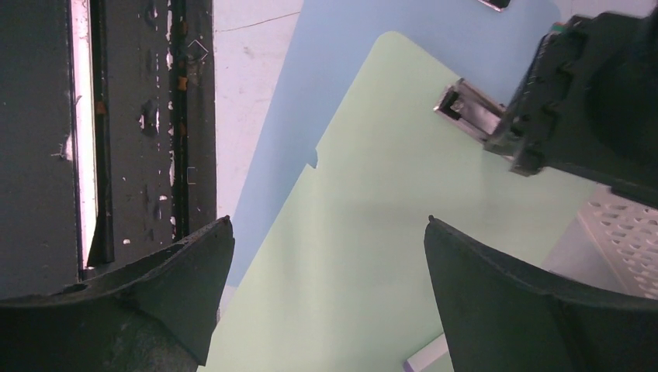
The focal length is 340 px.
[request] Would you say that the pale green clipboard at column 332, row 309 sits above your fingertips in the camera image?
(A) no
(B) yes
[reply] A
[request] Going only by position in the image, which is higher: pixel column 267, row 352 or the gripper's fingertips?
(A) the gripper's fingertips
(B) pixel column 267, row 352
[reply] A
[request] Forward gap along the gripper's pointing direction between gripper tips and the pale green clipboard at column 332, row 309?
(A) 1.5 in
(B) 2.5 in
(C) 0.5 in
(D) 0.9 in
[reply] C
